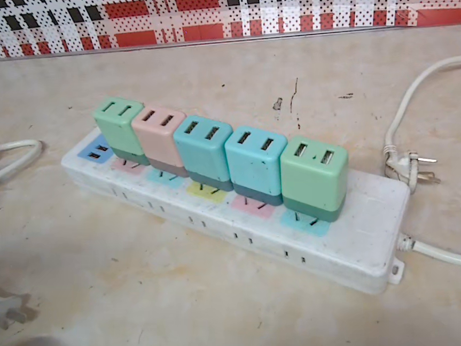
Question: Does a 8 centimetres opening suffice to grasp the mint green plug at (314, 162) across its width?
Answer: Yes

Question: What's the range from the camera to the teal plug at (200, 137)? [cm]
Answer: The depth is 25.3 centimetres.

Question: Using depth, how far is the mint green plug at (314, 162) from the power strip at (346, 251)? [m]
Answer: roughly 0.059 metres

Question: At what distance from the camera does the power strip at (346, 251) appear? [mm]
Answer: The power strip at (346, 251) sits about 234 millimetres away.

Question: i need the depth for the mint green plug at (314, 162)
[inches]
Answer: Its depth is about 8.8 inches.

